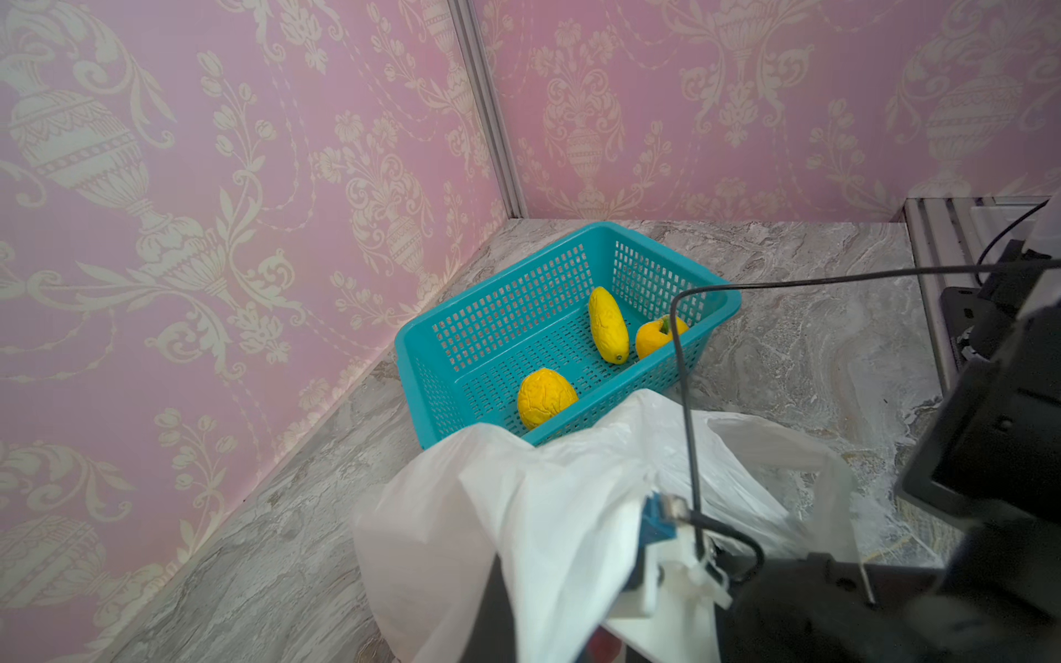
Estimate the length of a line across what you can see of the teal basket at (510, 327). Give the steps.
Actual span ~ 35.5 cm
Opposite edges: (412, 414), (704, 268)
Span in pixels = sqrt((704 - 412)**2 + (414 - 268)**2) = 326 px
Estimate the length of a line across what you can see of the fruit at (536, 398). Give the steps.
Actual span ~ 6.2 cm
Opposite edges: (518, 410), (565, 380)
Span in pixels = sqrt((565 - 518)**2 + (410 - 380)**2) = 56 px
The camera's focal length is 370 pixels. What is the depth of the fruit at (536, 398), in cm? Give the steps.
Distance from the camera = focal length * actual span / span in pixels = 370 * 6.2 / 56 = 41.0 cm
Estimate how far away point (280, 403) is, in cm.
54.9
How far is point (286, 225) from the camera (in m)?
0.52
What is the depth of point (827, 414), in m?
0.38
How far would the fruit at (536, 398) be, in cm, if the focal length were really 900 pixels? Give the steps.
Distance from the camera = focal length * actual span / span in pixels = 900 * 6.2 / 56 = 99.6 cm
